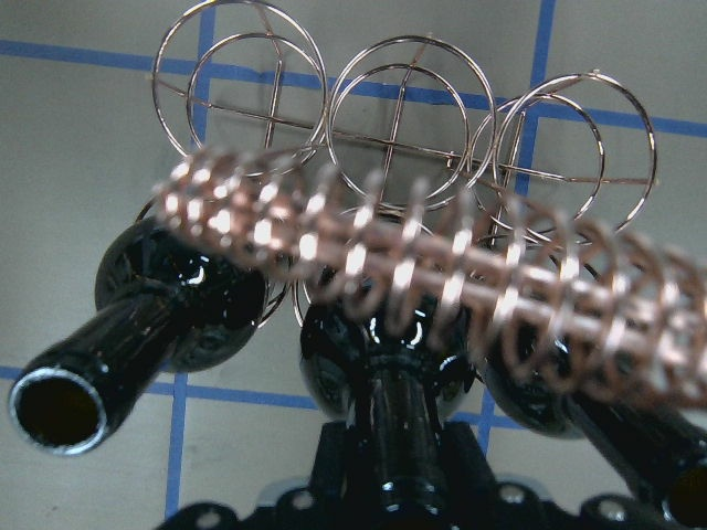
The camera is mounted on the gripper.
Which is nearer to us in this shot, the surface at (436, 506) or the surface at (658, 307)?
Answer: the surface at (436, 506)
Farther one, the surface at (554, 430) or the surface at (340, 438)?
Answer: the surface at (554, 430)
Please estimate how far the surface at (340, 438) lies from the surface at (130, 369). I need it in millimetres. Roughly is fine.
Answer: 61 millimetres
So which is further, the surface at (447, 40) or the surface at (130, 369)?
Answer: the surface at (447, 40)
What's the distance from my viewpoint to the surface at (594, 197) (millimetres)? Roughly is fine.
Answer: 345 millimetres
